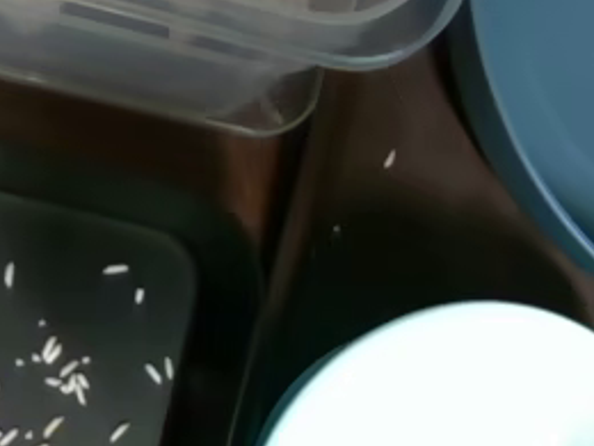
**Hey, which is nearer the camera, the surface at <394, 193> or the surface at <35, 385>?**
the surface at <35, 385>

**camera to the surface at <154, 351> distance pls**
about 8.3 inches

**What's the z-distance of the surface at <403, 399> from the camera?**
about 8.9 inches

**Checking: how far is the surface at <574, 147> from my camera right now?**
about 9.8 inches

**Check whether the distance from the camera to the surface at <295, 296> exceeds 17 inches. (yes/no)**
no

